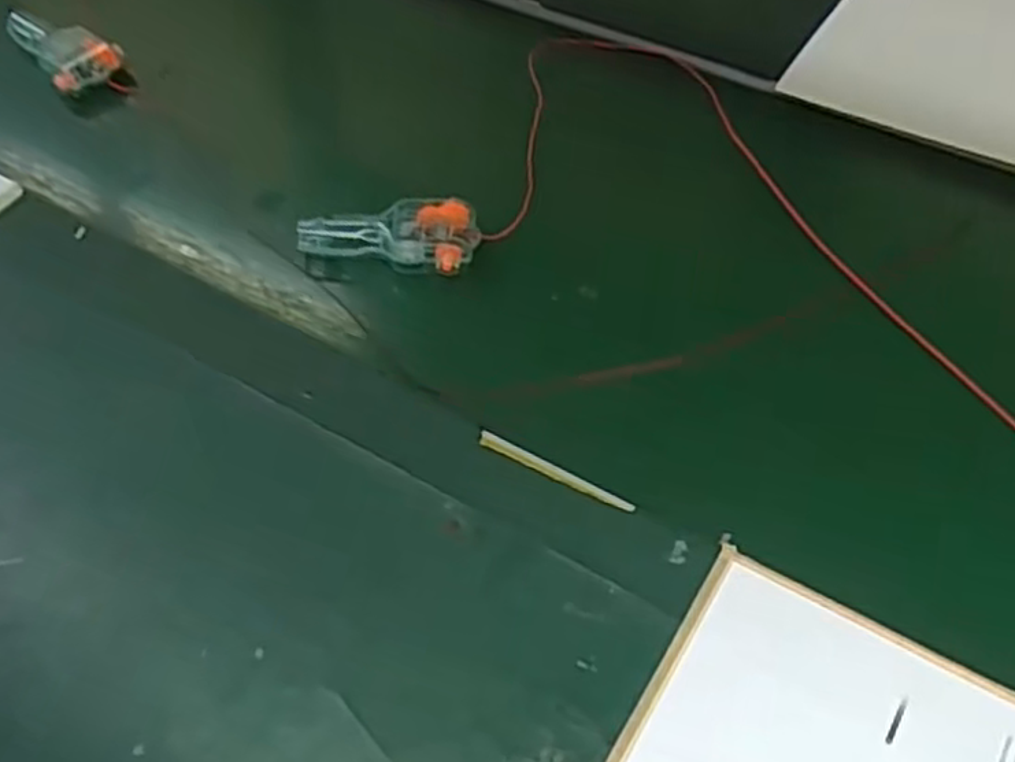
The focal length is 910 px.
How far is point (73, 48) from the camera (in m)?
0.782
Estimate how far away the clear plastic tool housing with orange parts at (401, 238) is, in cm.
65.0
